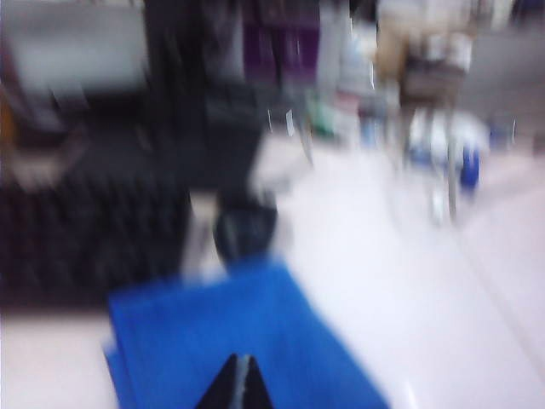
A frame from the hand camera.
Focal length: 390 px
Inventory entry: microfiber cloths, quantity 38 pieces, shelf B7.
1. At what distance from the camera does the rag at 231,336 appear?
0.278 m
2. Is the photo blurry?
Yes, the photo is blurry.
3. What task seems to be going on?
The gripper seems to be handling a cloth on a desk.
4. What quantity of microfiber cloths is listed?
The listed quantity is 38 pieces.
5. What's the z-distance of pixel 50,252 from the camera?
0.309 m
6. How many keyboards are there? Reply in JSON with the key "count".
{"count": 1}
